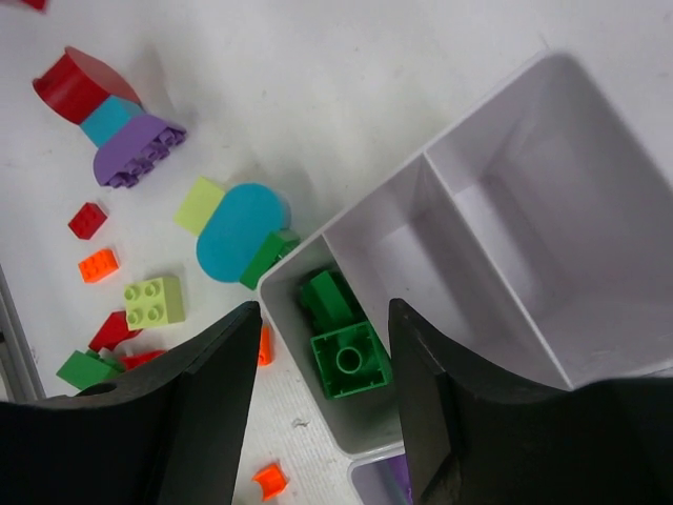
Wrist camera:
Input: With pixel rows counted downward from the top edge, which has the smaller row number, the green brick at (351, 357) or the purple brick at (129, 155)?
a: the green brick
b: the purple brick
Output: b: the purple brick
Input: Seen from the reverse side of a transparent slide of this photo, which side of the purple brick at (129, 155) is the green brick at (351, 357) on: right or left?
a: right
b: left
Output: b: left
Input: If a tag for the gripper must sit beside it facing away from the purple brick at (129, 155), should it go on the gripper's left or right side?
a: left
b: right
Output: b: right
